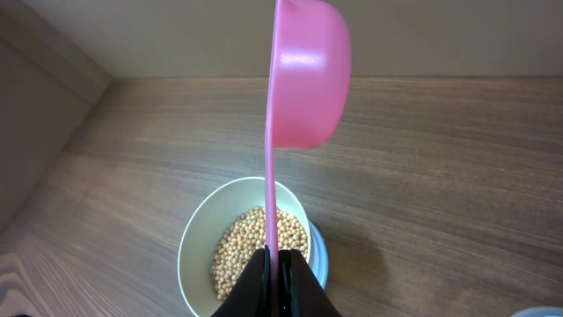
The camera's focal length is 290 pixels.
**the surface at (520,62) vs the surface at (560,210), which is further away**
surface at (520,62)

**Give the 3D distance separating the surface at (383,130) and the surface at (497,122). Give it in mm. Digits only.**
139

**I'd like the distance from the camera to the surface at (469,33). Give it in mm. Digits only.**
355

